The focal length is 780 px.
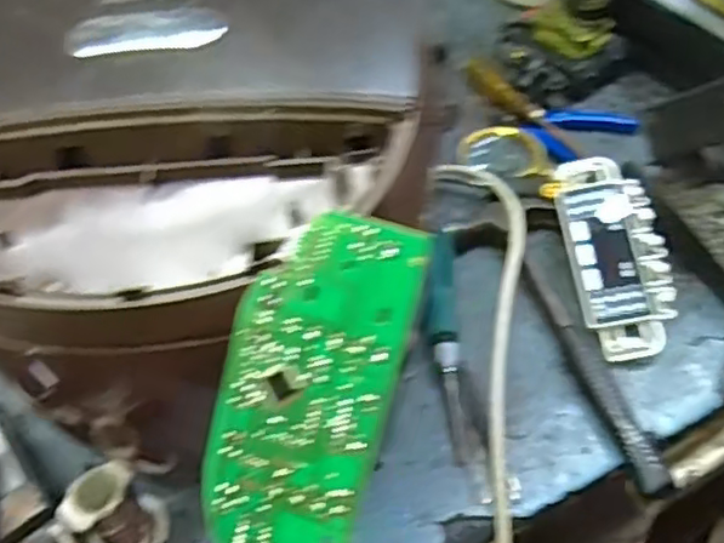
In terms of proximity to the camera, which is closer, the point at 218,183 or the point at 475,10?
the point at 218,183

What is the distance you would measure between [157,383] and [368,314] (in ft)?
0.616

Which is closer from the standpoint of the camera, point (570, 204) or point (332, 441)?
point (332, 441)

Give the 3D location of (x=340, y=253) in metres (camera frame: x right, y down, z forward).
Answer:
(-0.008, -0.006, 0.287)

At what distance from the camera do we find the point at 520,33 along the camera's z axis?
742 mm

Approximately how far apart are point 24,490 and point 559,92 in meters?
0.531

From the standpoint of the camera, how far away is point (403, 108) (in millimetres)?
341

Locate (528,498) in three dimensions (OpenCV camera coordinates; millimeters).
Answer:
(100, 137, 459)

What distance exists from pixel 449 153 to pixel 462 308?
0.586 ft

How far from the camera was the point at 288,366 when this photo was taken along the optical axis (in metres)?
0.295

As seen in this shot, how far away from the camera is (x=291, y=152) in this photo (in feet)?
1.109

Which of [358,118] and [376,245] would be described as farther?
[358,118]

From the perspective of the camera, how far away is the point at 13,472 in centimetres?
44.7

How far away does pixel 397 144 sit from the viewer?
33.4cm

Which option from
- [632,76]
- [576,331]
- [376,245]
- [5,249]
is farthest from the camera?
[632,76]

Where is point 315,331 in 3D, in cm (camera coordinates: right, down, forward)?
(-1.7, 2.3, 29.2)

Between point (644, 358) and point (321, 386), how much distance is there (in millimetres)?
307

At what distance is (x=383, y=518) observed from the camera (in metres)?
0.455

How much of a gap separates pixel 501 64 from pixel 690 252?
0.918 ft

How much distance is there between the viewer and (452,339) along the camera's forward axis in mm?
532

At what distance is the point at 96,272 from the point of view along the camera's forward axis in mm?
331

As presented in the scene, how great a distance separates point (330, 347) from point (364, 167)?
0.086 m

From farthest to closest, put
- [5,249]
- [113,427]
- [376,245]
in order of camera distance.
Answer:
[113,427]
[5,249]
[376,245]
